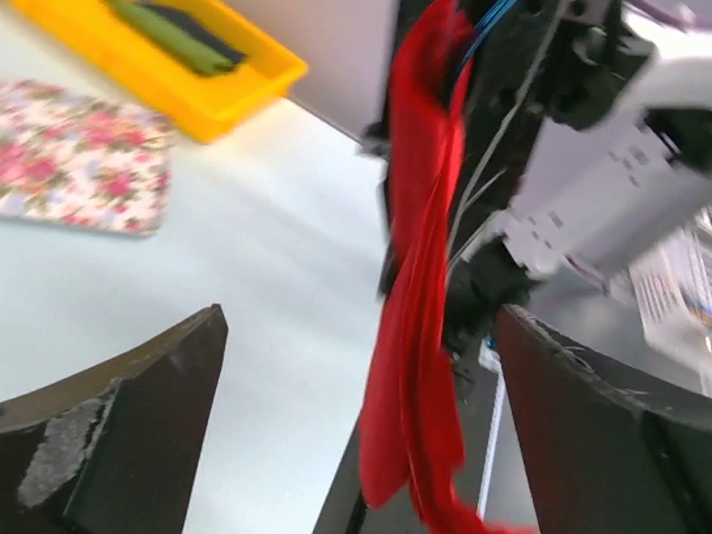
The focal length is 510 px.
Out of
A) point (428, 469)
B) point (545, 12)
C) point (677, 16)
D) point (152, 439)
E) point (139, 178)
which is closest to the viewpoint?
point (152, 439)

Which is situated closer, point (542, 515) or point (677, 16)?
point (542, 515)

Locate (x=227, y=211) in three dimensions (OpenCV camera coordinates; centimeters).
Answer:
(-16.5, -7.2, 65.7)

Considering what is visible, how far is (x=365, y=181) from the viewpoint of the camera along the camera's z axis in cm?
81.4

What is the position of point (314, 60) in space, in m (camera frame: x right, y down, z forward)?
(-0.071, -0.356, 0.874)

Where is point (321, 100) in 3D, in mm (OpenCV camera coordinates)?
(-62, -301, 916)

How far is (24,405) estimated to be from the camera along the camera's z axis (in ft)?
0.265

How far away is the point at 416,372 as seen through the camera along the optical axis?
14.9 centimetres

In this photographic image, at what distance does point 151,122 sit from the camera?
68.8cm

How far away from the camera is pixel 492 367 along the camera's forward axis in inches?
27.02

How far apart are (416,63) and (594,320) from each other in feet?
2.569

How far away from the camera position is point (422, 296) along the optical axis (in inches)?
5.97

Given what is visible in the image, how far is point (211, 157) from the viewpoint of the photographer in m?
0.701

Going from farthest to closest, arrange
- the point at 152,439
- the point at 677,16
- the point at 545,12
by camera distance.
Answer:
the point at 677,16
the point at 545,12
the point at 152,439

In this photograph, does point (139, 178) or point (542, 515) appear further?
point (139, 178)

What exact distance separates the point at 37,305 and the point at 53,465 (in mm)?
496

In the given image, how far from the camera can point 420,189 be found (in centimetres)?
18.0

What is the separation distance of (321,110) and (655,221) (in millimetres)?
604

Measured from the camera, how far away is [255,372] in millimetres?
545

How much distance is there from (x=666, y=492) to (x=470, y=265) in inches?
23.11

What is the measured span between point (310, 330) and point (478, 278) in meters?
0.216

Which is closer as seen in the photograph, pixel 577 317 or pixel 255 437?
pixel 255 437

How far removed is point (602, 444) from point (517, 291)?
1.825ft
